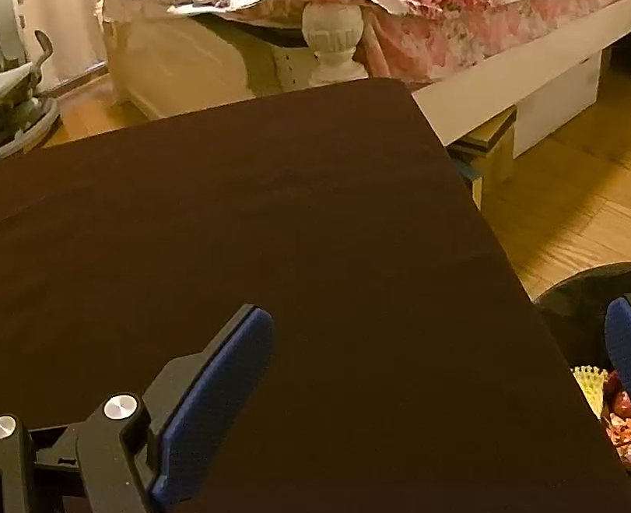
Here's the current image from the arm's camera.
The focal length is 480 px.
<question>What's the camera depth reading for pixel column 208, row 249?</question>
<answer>316 millimetres</answer>
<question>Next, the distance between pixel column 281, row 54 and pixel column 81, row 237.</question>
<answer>643 millimetres</answer>
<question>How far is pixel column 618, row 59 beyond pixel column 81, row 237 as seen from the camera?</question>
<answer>1269 millimetres</answer>
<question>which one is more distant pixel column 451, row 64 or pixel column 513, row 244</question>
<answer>pixel column 513, row 244</answer>
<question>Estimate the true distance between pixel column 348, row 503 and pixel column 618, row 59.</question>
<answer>2145 millimetres</answer>
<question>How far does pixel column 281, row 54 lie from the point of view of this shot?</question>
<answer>864 millimetres</answer>
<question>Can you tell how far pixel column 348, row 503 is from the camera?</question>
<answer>180 millimetres</answer>
